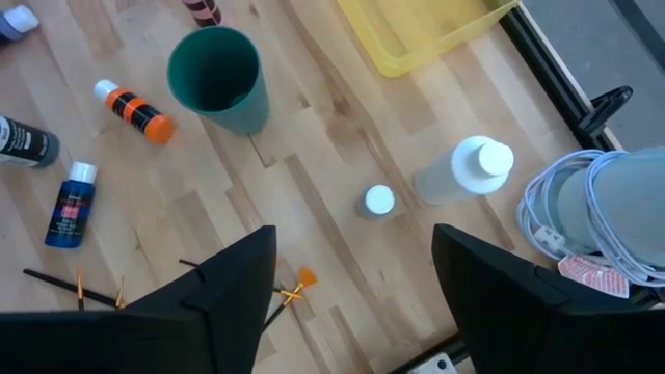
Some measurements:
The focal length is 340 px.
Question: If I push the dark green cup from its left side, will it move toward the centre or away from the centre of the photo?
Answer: toward the centre

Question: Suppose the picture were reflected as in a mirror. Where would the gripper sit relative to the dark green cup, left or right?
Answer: left

